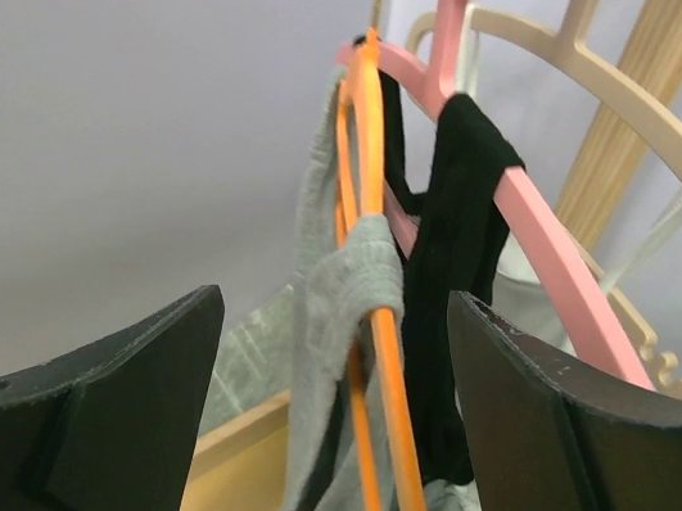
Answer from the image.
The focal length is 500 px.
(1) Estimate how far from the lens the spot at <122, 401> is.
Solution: ~9 centimetres
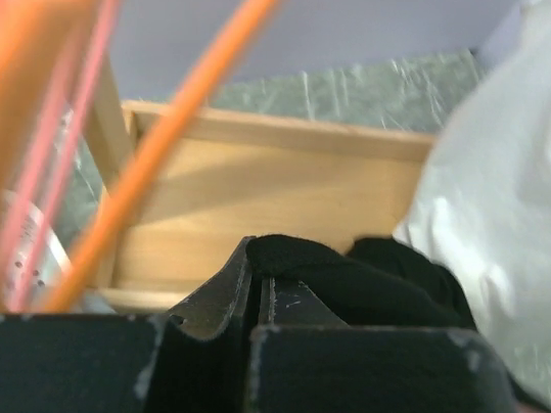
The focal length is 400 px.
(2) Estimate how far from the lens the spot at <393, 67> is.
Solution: ~65 centimetres
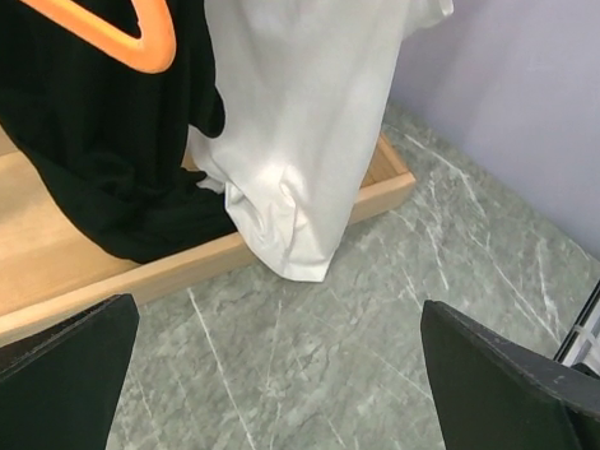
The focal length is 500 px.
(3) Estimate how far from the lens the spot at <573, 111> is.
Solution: ~60 centimetres
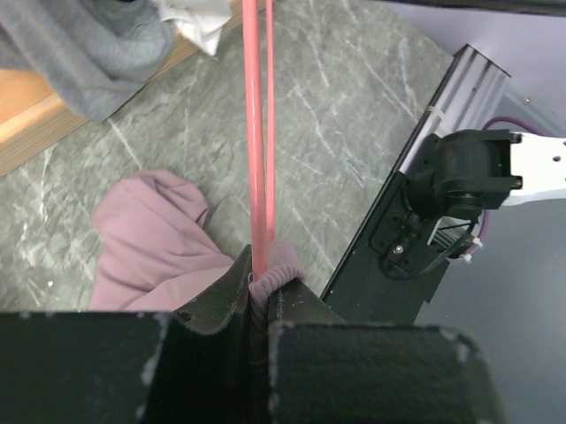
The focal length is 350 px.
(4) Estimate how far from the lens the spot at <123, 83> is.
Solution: ~35 centimetres
